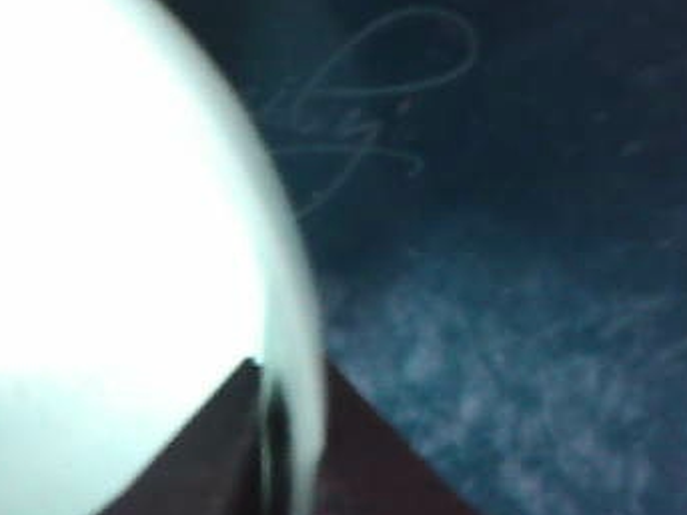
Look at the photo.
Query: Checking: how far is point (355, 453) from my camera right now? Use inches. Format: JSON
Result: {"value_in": 3.8}
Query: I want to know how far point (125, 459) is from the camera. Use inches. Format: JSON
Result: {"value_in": 5.6}
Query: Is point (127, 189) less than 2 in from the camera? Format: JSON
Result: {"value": false}
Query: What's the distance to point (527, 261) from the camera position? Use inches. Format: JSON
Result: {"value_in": 5.9}
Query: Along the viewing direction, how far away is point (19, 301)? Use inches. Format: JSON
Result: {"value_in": 5.8}
